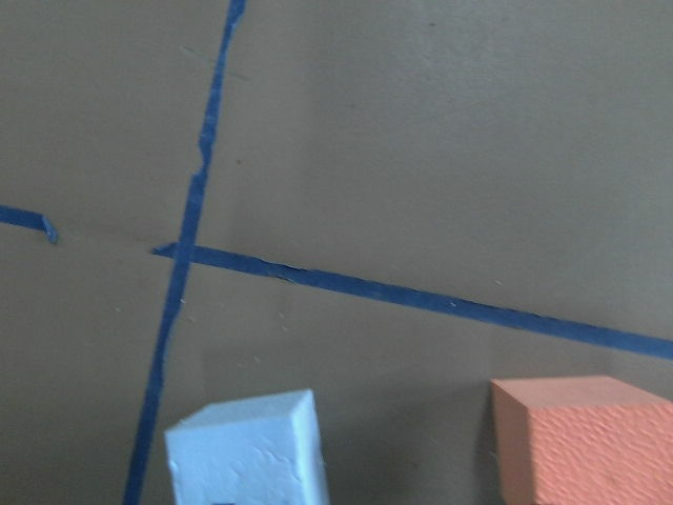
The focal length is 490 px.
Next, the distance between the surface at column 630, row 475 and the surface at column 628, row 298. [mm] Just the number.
98
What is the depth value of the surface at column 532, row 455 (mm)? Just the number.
201
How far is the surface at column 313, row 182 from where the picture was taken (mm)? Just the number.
280
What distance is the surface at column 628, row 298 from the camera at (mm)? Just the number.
260
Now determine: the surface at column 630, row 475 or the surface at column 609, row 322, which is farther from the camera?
surface at column 609, row 322
